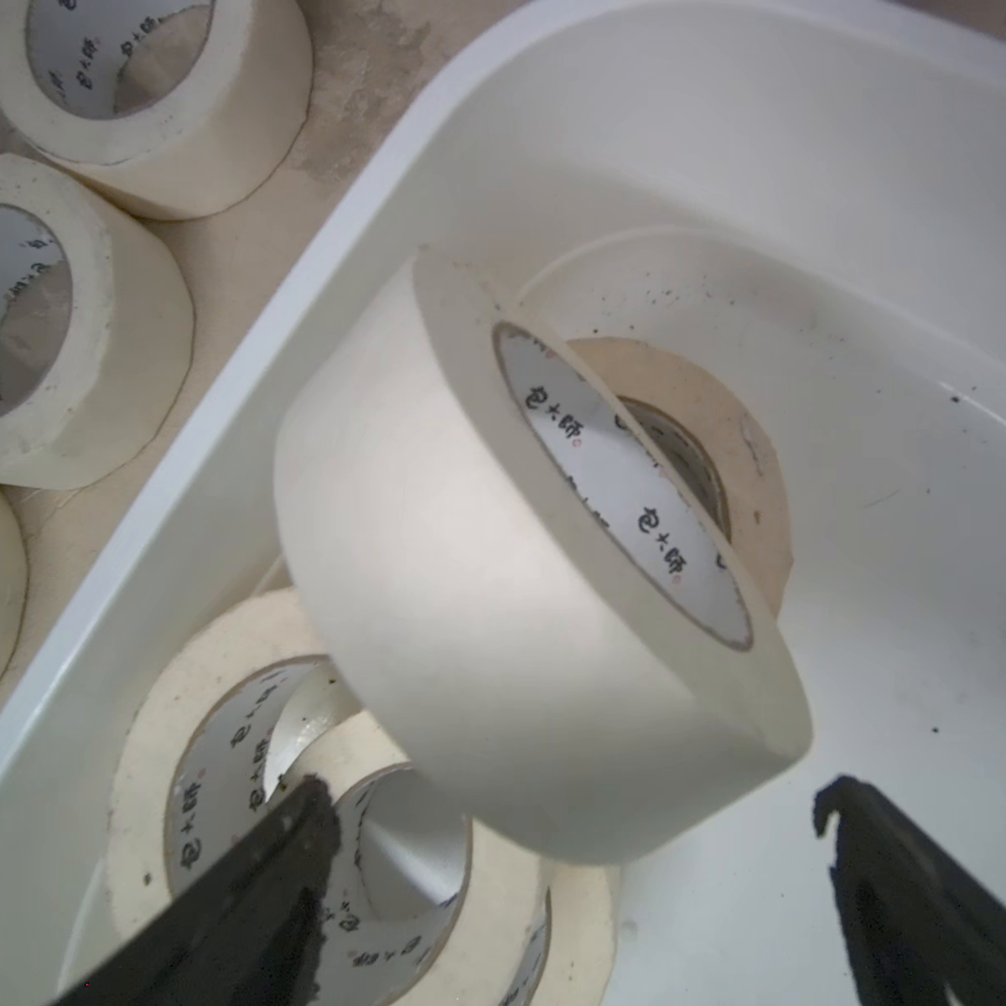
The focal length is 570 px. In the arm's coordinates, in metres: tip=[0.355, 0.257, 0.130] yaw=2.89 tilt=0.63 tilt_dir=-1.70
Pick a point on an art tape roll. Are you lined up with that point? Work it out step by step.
Art tape roll: pixel (178, 155)
Spot straight below the gripper: (588, 820)
Gap right in the image ≈ -0.169 m
Gap up in the image ≈ 0.193 m
Image right, in the arm's axes = (cos(yaw), sin(yaw)) = (cos(2.89), sin(2.89)) = (-0.969, 0.249)
Image up, in the arm's axes = (-sin(yaw), cos(yaw)) = (-0.249, -0.969)
Move = gap right × image right + gap up × image up = -0.169 × (-0.969, 0.249) + 0.193 × (-0.249, -0.969) = (0.116, -0.229) m
Goal = tip + move = (0.355, 0.257) + (0.116, -0.229) = (0.471, 0.028) m
Length of the move = √(0.116² + (-0.229)²) = 0.257 m
Lined up (within 0.02 m)? 0.257 ≥ 0.02, so no
